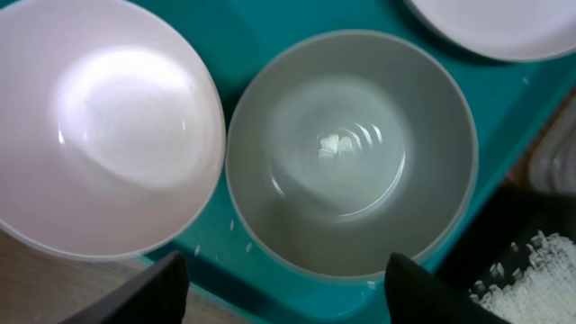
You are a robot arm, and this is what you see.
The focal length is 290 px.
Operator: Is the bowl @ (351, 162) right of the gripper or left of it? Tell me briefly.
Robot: The lateral correction needed for the bowl @ (351, 162) is to the right.
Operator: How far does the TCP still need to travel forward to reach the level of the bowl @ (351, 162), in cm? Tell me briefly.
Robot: Looking down the gripper's axis, the fingertips are behind the bowl @ (351, 162) by 9.7 centimetres.
